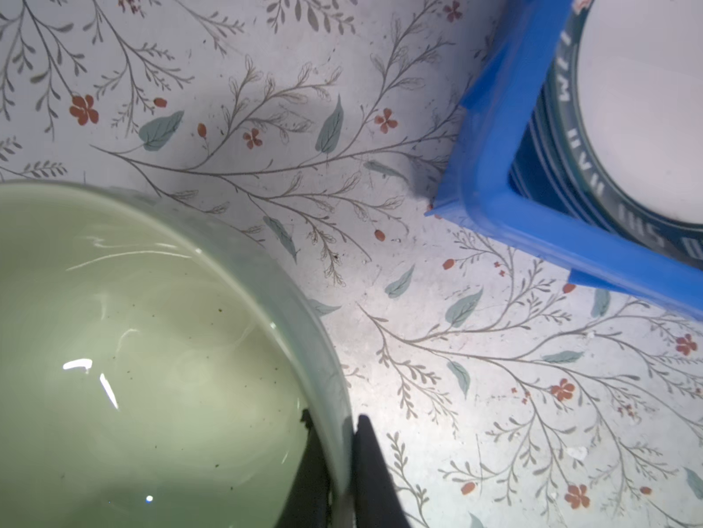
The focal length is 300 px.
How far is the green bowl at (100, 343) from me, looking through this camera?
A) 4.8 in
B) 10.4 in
A
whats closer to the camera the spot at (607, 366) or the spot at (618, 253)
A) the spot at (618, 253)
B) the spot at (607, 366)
A
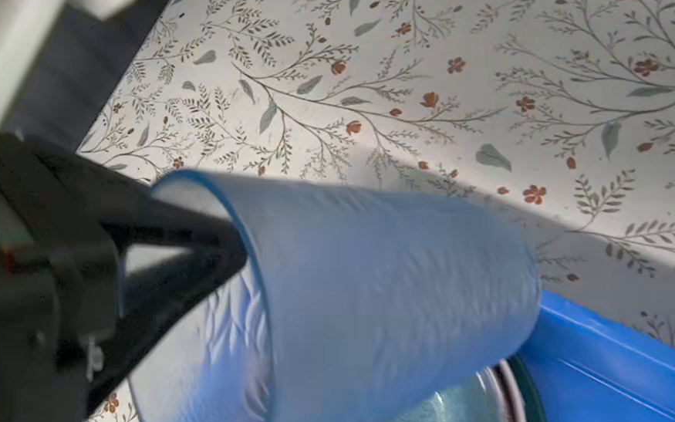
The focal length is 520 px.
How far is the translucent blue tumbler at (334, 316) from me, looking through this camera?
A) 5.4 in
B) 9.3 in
A
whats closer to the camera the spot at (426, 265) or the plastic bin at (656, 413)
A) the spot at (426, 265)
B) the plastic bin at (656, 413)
A
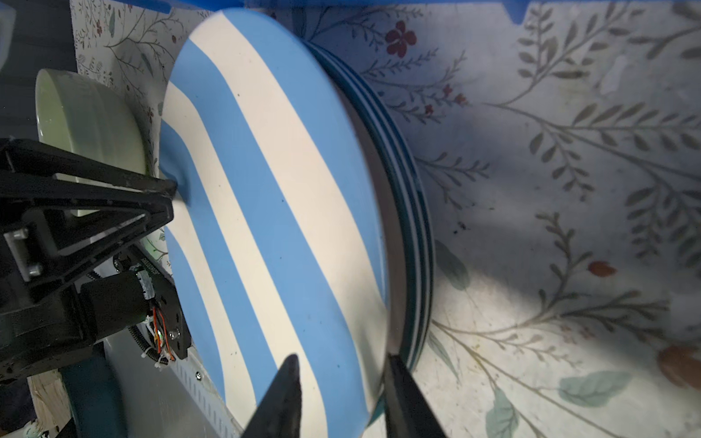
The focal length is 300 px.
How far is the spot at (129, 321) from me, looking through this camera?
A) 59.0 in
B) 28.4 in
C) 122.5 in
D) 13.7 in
D
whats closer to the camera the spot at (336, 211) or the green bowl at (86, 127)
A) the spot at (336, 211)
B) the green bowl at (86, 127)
A
